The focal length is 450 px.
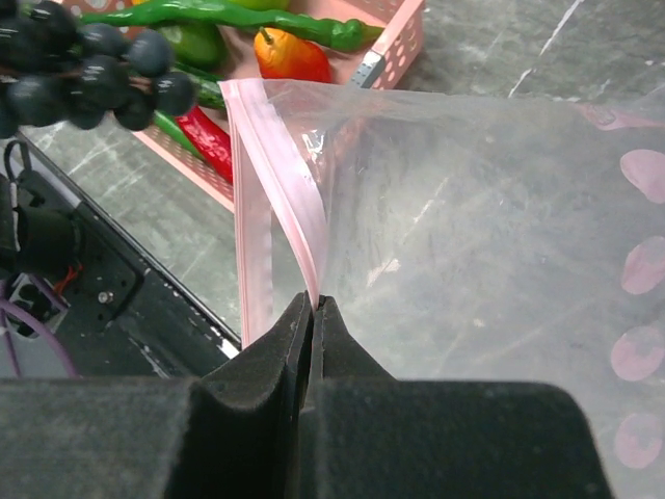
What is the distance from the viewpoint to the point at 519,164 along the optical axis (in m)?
0.343

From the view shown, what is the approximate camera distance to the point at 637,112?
0.323 meters

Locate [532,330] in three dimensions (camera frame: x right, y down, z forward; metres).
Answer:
(0.145, 0.058, 0.325)

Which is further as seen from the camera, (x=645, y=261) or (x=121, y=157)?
(x=121, y=157)

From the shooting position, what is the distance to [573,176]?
0.331 metres

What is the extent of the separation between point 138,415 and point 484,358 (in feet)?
1.093

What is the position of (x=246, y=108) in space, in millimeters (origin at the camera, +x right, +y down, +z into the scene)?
(-28, -45, 144)

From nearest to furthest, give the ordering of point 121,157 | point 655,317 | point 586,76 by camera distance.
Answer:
point 655,317 → point 586,76 → point 121,157

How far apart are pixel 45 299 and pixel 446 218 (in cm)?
39.6

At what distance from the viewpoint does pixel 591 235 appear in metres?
0.322

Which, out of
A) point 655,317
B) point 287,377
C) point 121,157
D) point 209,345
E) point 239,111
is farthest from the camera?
point 121,157

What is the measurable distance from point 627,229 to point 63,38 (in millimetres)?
352

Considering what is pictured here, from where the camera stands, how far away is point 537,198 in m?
0.336

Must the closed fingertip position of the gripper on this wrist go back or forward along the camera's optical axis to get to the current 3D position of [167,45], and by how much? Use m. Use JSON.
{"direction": "forward", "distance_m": 0.051}

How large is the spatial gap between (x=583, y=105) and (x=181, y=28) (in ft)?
1.088

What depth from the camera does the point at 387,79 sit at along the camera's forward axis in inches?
13.90

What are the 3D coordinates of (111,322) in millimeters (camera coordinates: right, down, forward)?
(-210, 70, 427)

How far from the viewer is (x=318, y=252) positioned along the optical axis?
134mm

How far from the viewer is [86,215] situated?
1.479ft

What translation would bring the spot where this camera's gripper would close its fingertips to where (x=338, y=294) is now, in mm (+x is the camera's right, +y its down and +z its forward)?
(10, 19, 222)

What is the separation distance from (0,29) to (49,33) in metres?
0.016

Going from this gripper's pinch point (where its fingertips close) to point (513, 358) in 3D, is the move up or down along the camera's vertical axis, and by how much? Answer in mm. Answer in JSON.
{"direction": "down", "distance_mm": 61}

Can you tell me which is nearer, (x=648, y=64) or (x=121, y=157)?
(x=648, y=64)

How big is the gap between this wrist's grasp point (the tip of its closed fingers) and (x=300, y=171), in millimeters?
43

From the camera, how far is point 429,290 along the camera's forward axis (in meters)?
0.350

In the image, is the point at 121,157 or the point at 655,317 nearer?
the point at 655,317

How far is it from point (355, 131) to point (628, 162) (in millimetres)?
204
